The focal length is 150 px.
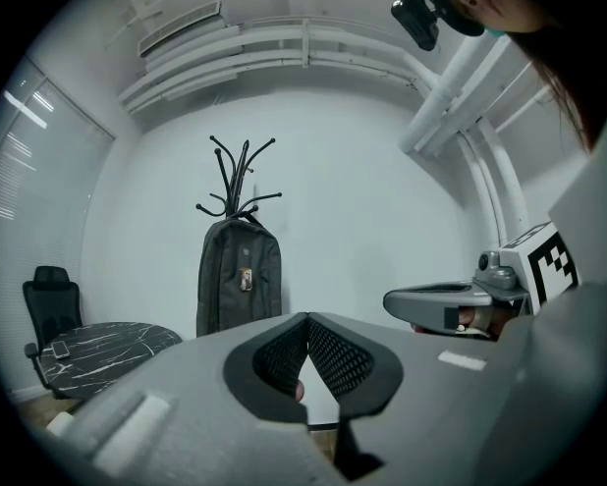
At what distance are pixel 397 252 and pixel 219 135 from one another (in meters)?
1.55

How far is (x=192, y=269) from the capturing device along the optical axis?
76.9 centimetres

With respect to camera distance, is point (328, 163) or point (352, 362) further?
point (328, 163)

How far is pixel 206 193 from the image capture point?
0.85 meters

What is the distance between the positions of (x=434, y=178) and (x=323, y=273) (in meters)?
1.15

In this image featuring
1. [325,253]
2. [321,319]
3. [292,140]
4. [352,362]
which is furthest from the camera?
[292,140]

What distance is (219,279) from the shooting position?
1.263ft

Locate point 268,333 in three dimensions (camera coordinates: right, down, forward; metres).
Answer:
(-0.021, 0.053, 0.078)

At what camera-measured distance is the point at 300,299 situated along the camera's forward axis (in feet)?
2.45

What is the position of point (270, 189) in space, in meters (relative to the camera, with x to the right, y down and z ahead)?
(-0.198, -0.319, 0.851)

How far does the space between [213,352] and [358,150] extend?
1.18 m

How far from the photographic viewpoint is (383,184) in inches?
33.83

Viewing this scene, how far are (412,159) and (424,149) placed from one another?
0.18 m

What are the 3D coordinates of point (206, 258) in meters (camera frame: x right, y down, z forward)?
(-0.255, 0.042, 0.351)

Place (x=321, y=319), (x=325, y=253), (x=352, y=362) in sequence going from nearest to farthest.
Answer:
(x=352, y=362), (x=321, y=319), (x=325, y=253)

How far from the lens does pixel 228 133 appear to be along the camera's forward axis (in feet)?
3.10

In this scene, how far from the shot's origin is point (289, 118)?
37.81 inches

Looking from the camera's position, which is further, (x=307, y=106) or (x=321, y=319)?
(x=307, y=106)

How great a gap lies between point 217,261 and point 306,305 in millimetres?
521

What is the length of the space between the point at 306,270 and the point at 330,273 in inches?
4.97

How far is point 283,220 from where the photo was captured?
2.685 feet

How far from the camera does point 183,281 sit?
2.483ft

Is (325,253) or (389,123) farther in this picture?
(389,123)
